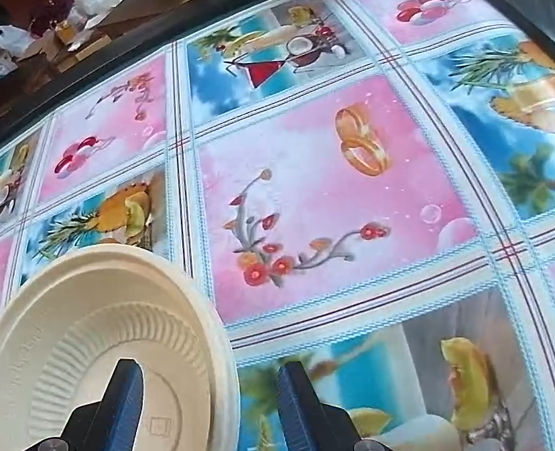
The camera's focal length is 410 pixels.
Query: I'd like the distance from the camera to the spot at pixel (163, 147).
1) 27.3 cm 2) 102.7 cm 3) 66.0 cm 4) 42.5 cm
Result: 1)
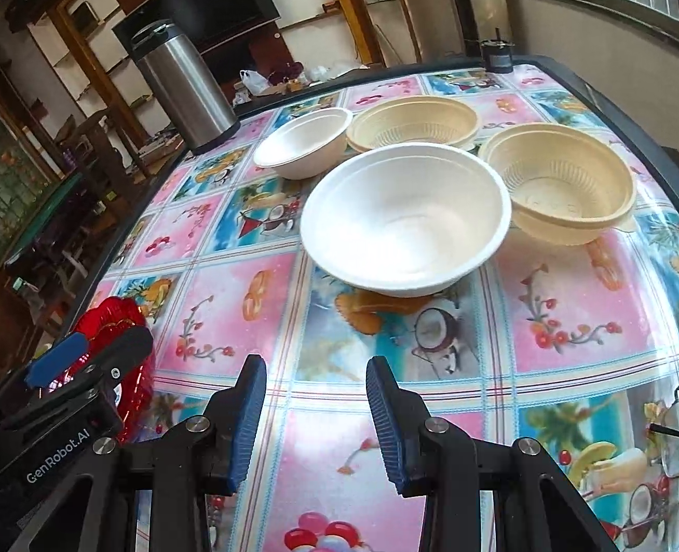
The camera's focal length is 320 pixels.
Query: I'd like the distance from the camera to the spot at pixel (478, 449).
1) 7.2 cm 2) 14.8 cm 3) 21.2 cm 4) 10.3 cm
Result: 1)
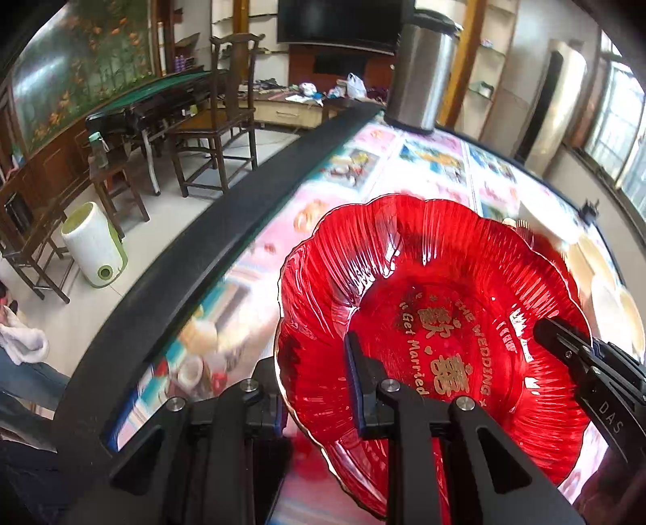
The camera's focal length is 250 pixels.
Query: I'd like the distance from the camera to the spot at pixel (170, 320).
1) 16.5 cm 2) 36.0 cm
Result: 1)
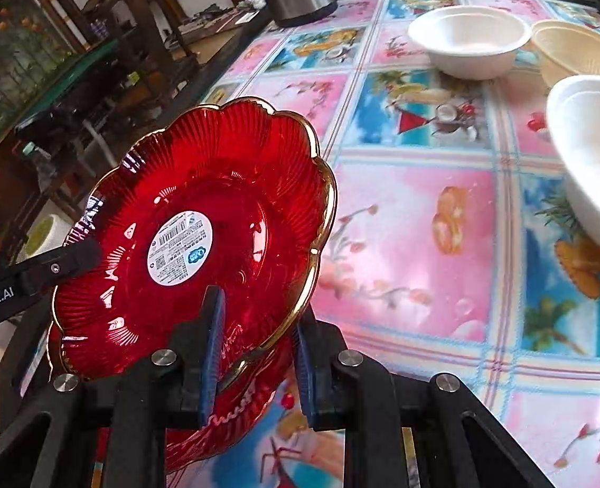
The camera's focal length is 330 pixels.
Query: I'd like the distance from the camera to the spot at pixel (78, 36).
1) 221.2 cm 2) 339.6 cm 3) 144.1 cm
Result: 1)
